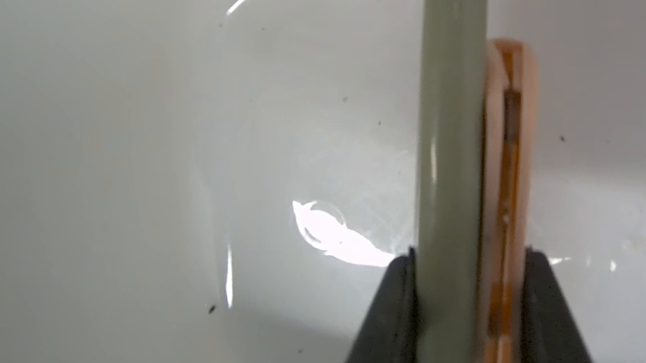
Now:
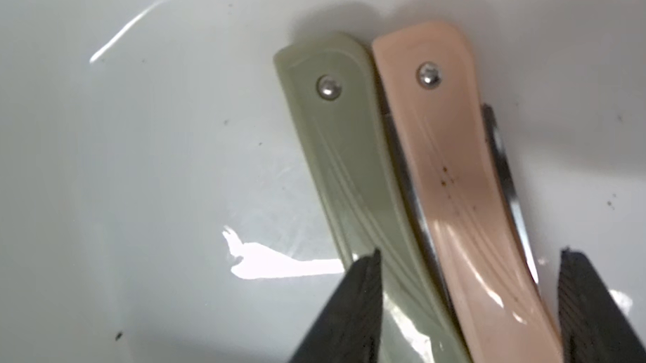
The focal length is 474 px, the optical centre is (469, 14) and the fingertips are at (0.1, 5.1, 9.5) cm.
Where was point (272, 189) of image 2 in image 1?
[386, 172]
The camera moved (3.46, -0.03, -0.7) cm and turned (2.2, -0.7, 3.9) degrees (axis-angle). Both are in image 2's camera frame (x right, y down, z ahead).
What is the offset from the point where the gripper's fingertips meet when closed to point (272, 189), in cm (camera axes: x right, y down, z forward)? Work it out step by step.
In image 1: (386, 172)
Lens distortion: small
Corrected for the turn = (386, 172) rotated by (-2.2, 0.7, -3.9) degrees = (403, 197)
Parallax in x = 403 - 272 = 131 px
Pixels from centre = 403 - 469 = -66 px
Depth = (focal length * move right - pixels from centre * move ahead) / parallax = (474 * 3.46 - (-66) * (-0.7)) / 131 = (1640.04 - 46.2) / 131 = 1593.84 / 131 = 12.2 cm
Right of the camera ≈ -5.0 cm
Down from the camera ≈ 4.2 cm
From the fingertips = (right, down, depth) - fingertips = (-5.0, 4.2, 12.2) - (0.1, 5.1, 9.5) = (-5.1, -0.9, 2.7) cm
Between the fingers? no
